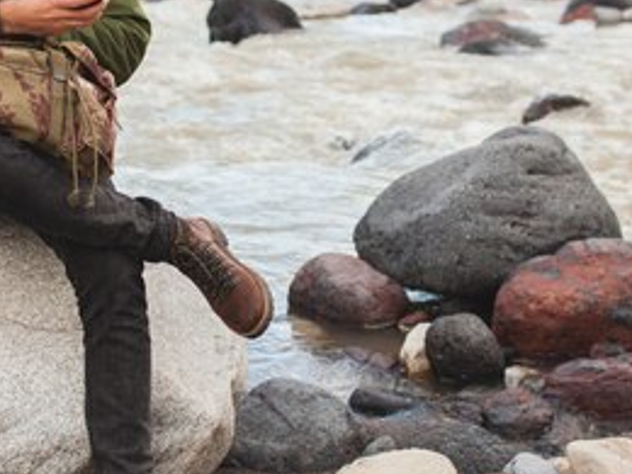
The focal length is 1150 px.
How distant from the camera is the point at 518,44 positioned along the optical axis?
13.8 m

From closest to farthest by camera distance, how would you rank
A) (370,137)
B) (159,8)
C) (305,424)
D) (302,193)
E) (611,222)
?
(305,424) → (611,222) → (302,193) → (370,137) → (159,8)

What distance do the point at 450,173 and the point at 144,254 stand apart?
2965 mm

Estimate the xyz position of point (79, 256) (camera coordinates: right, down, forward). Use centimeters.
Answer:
(-68, 6, 326)

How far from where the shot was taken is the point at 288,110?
10.6 meters

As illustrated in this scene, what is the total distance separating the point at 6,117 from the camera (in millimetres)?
3160

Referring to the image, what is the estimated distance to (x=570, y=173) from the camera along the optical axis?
235 inches

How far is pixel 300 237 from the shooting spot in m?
6.91

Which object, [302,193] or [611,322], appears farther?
[302,193]

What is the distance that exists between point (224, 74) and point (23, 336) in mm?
9029

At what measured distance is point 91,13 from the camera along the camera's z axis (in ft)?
10.4

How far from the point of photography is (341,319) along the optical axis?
18.5ft

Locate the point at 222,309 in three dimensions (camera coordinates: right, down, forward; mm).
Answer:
(-303, 233, 3733)

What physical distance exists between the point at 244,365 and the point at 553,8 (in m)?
14.7

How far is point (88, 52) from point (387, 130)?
6469 mm

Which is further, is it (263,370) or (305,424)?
(263,370)

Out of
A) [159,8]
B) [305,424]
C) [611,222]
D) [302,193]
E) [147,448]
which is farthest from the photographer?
[159,8]

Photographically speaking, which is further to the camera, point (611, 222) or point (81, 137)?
point (611, 222)

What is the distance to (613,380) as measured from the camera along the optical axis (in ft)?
15.5

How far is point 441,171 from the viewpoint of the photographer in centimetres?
614

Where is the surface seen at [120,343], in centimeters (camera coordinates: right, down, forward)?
(-54, 29, 318)

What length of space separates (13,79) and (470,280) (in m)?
3.06

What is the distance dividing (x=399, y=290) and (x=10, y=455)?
2919mm
